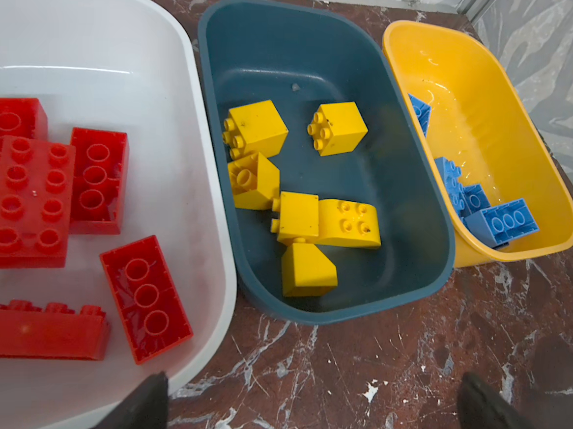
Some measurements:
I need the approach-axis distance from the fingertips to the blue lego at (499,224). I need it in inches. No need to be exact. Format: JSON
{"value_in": 8}
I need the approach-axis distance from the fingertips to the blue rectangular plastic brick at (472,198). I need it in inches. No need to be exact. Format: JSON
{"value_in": 9}
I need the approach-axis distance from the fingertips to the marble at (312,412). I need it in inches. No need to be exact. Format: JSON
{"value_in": 3}
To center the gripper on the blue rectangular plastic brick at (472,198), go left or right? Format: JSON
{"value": "right"}
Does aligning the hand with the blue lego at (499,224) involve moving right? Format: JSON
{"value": true}
